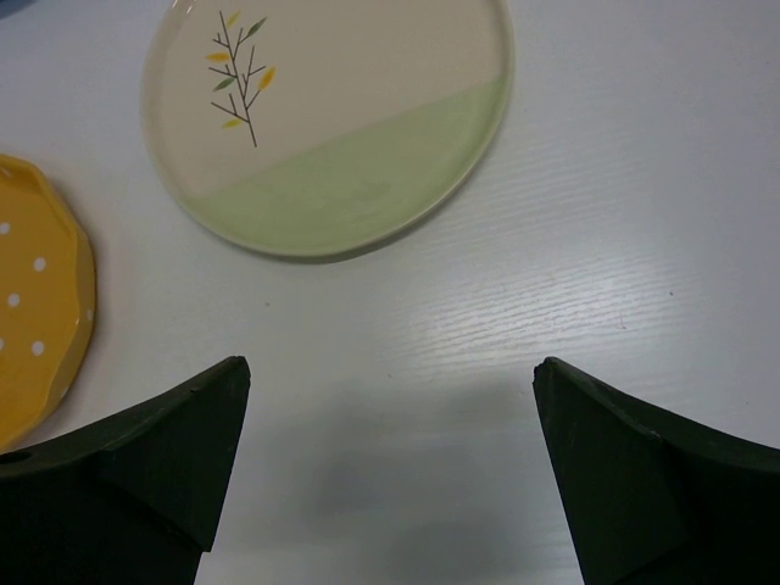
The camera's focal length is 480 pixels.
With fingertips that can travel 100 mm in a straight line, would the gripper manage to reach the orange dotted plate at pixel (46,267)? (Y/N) N
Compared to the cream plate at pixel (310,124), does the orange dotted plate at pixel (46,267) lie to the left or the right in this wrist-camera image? left
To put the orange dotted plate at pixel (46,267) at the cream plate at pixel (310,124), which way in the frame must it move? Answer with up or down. up
